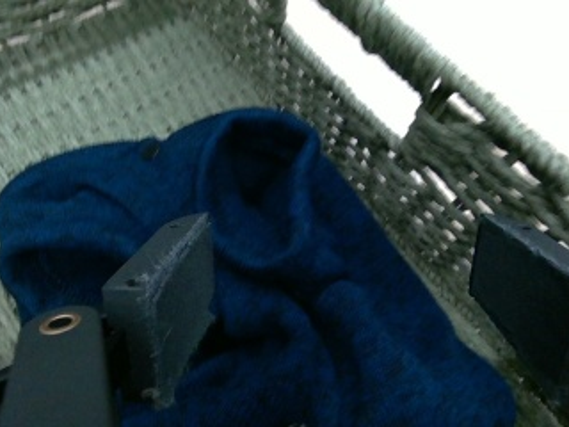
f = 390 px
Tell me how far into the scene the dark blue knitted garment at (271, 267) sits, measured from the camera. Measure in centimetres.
16.9 cm.
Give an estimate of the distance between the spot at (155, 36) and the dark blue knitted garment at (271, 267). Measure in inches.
7.6 in.
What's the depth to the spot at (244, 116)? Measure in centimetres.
18.1 cm.
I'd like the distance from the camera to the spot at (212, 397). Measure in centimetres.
15.5 cm.
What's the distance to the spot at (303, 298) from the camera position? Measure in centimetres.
17.4 cm.
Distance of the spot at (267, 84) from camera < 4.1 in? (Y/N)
N.
